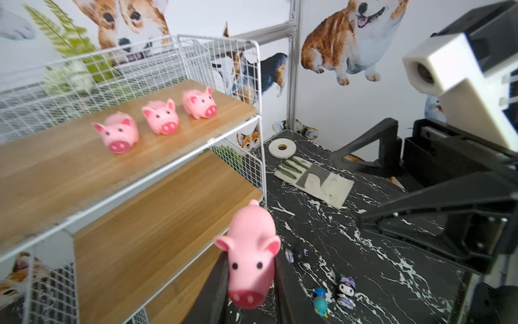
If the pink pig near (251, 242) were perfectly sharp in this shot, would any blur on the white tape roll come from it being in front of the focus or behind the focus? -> behind the focus
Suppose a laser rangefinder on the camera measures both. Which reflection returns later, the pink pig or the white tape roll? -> the white tape roll
